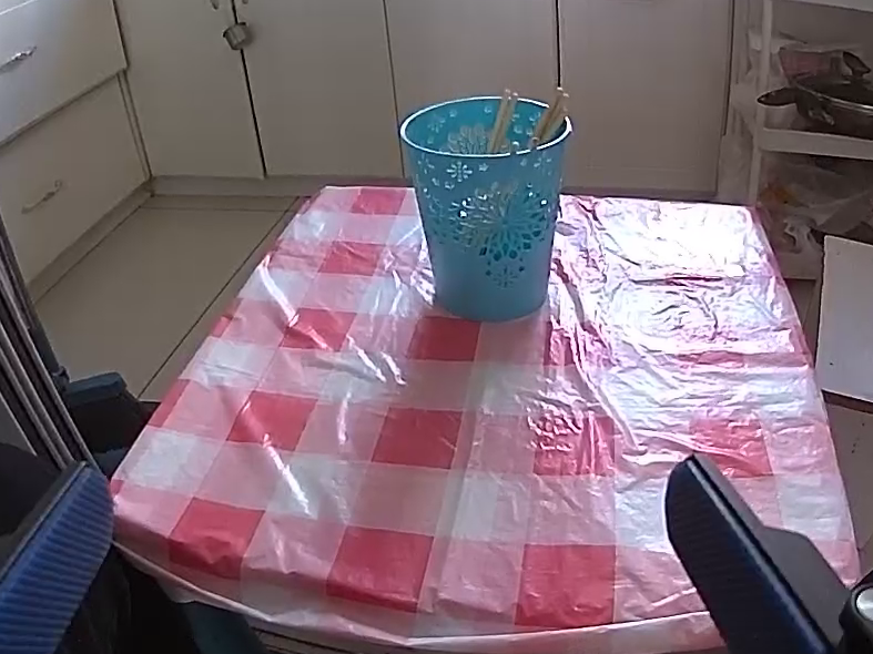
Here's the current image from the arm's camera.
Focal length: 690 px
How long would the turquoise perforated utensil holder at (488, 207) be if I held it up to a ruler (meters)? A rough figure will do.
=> 0.20 m
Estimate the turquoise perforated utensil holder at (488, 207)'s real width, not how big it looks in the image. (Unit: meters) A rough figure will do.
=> 0.11 m
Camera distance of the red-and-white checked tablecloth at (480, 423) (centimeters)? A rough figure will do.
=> 48 cm
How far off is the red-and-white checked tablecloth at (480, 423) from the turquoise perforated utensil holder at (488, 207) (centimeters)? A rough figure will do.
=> 16 cm
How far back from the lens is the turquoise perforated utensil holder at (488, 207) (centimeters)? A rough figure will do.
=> 51 cm
